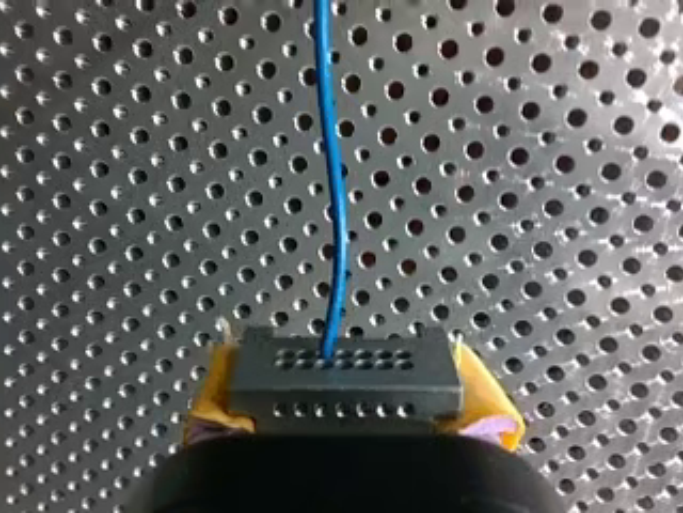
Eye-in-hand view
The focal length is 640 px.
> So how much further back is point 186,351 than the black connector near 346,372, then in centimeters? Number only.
23.3
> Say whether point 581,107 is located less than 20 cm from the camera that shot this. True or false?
False
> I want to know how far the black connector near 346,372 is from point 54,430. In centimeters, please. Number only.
31.6
